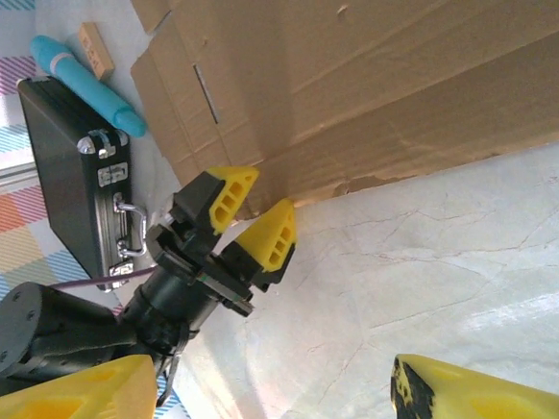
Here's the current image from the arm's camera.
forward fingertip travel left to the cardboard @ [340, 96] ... 20.7 centimeters
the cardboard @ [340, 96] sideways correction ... Right by 4.9 centimeters
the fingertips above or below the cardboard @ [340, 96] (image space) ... Below
